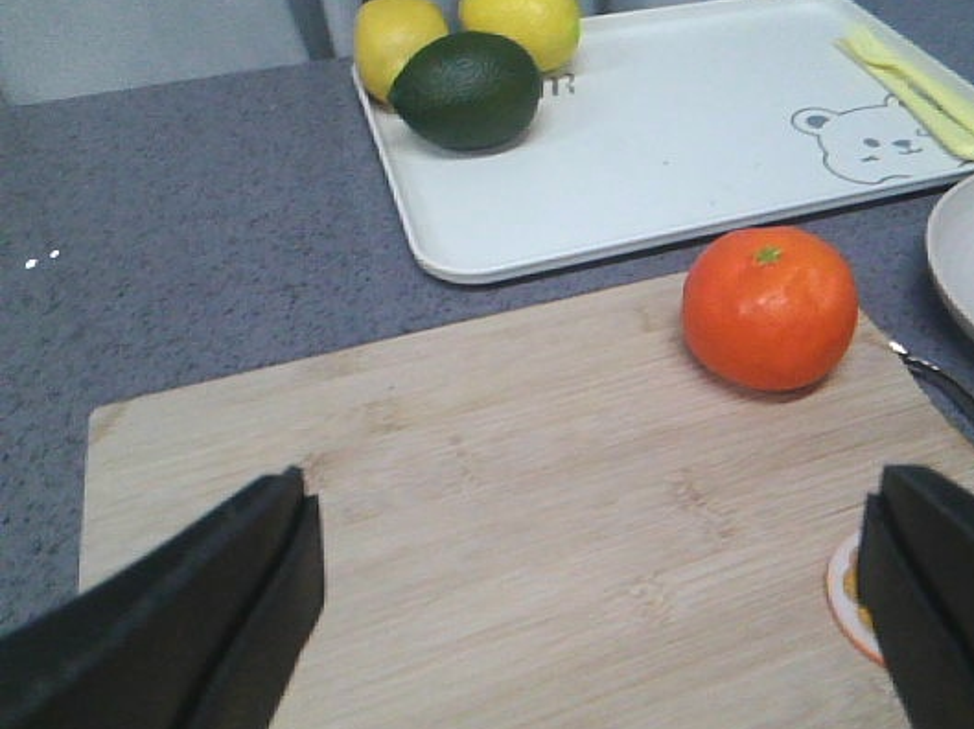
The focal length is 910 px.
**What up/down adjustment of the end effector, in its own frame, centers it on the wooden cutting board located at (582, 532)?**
11.2 centimetres down.

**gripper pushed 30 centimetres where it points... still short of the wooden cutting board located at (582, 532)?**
No.

